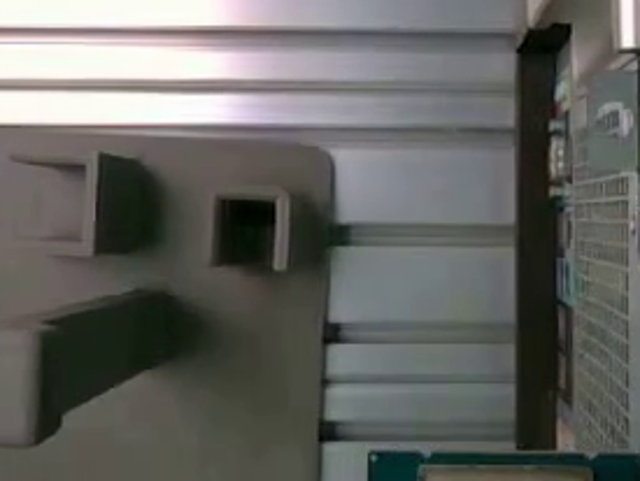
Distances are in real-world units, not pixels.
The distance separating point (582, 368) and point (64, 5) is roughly 25 centimetres.
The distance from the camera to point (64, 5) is 39 centimetres.
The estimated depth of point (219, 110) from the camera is 38 centimetres.
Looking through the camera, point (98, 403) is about 38 centimetres away.
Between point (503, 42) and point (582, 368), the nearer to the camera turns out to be point (582, 368).
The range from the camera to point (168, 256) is 38 centimetres.
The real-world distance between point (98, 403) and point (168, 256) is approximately 6 centimetres.
